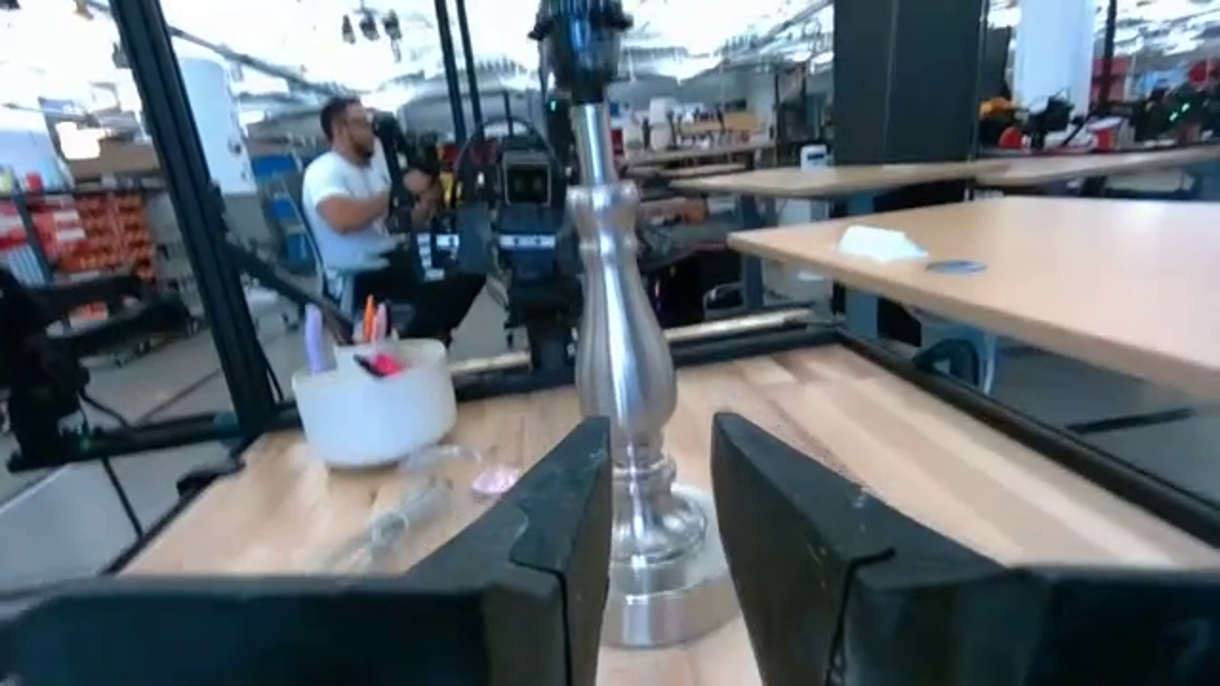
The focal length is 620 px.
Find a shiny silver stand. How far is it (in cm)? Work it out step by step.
Location: (671, 601)
Endpoints: (624, 181), (672, 642)
Span in pixels = √((672 − 624)² + (642 − 181)²) = 463 px
True span ≈ 24.9 cm
Distance from the camera = focal length × true span ÷ span in pixels = 620 × 24.9 ÷ 463 = 33.3 cm
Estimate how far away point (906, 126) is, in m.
2.35
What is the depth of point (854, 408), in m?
0.59
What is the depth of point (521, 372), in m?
0.79
